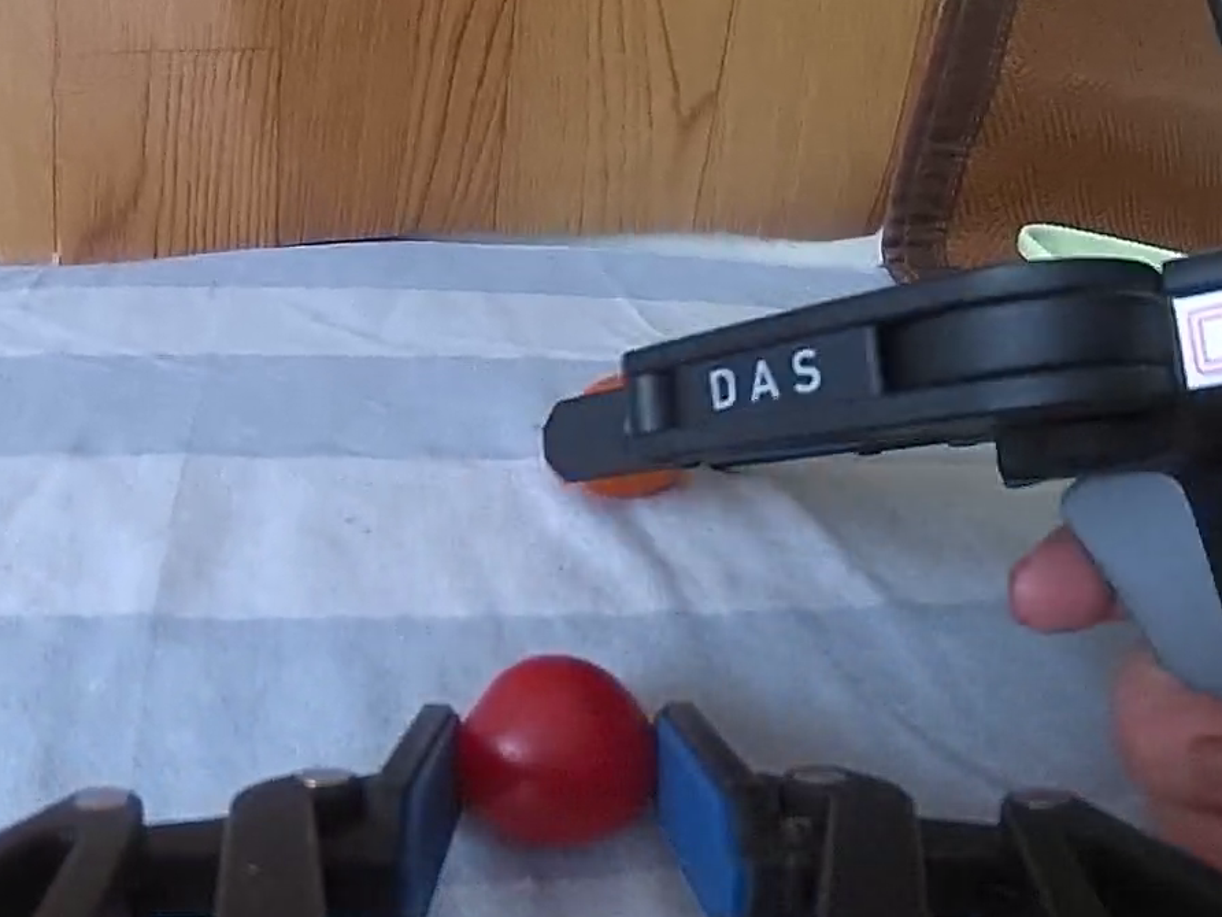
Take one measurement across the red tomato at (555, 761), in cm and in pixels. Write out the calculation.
Physical size ≈ 2.8 cm
Opposite edges: (555, 655), (555, 845)
Apparent size = 845 - 655 = 190 px
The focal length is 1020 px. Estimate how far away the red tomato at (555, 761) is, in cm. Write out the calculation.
Distance = focal length · physical size / apparent size = 1020 · 2.8 / 190 = 15.0 cm
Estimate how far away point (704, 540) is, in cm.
23.2
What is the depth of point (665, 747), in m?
0.14
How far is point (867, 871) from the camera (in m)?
0.08
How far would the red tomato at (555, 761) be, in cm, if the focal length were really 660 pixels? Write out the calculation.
Distance = focal length · physical size / apparent size = 660 · 2.8 / 190 = 9.7 cm
